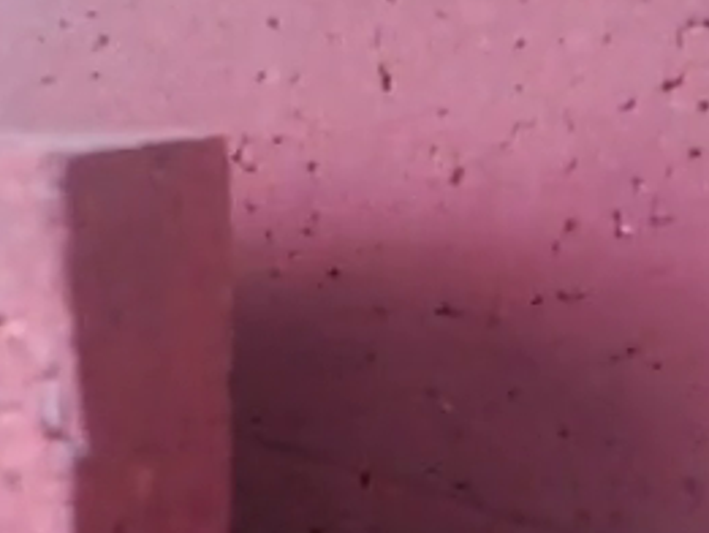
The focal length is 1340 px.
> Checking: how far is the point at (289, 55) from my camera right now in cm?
17.3
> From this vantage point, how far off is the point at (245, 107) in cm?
17.4
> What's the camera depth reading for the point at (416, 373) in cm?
17.4
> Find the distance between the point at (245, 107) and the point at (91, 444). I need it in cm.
8.3
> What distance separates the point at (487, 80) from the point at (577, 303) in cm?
3.0
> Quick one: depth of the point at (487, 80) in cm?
17.1
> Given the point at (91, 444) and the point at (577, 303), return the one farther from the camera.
point at (577, 303)
